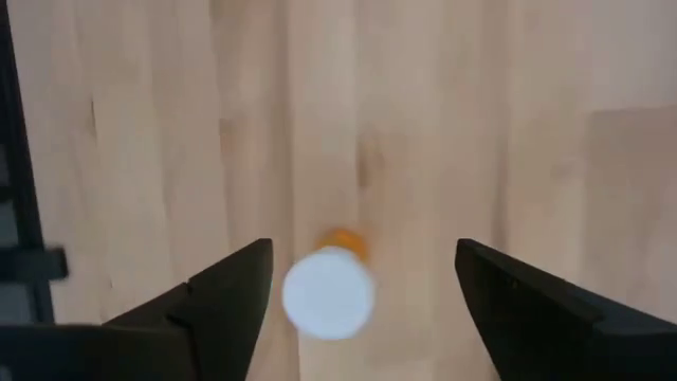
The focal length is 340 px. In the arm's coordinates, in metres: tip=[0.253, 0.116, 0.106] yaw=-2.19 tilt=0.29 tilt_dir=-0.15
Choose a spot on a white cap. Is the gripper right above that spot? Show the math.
White cap: pixel (328, 289)
Going straight down, the gripper lands at: (377, 203)
Error right in the picture ≈ -0.022 m
Error up in the picture ≈ -0.033 m
Picture right, in the arm's axes = (cos(yaw), sin(yaw)) = (cos(-2.19), sin(-2.19)) = (-0.580, -0.814)
Picture up, in the arm's axes = (-sin(yaw), cos(yaw)) = (0.814, -0.580)
Move = error right * picture right + error up * picture up = -0.022 * (-0.580, -0.814) + (-0.033) * (0.814, -0.580) = (-0.014, 0.037) m
New position = tip + move = (0.253, 0.116) + (-0.014, 0.037) = (0.239, 0.153) m
Distance to move = sqrt((-0.014)^2 + 0.037^2) = 0.040 m
Lined up (within 0.02 m)? 0.040 >= 0.02, so no
